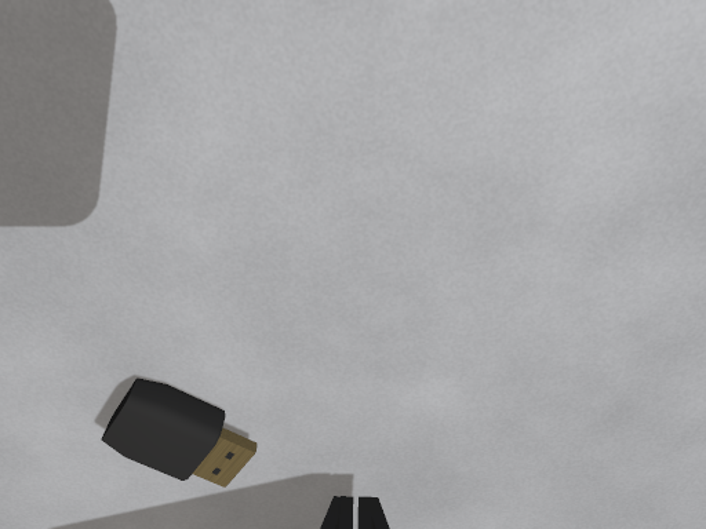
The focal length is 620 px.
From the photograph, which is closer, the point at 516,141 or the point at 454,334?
the point at 516,141

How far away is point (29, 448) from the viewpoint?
0.143m

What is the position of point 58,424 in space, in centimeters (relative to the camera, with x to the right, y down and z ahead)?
(-6.5, 3.6, 13.8)

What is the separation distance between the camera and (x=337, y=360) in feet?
0.415

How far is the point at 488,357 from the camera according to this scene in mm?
125

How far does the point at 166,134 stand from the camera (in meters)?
0.101

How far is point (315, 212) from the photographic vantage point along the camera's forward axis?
0.108 metres

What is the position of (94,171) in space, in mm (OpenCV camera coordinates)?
(-44, -16, 105)

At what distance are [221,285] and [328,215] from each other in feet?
0.084

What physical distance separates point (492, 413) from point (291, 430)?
0.145 ft

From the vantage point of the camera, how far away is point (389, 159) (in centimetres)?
10.3

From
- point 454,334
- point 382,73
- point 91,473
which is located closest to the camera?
point 382,73

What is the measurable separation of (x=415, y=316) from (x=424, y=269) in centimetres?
1.1

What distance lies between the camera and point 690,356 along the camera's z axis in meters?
0.124

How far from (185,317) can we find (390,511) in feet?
0.239

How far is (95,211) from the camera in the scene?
0.109 metres

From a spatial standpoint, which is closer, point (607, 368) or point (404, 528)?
point (607, 368)
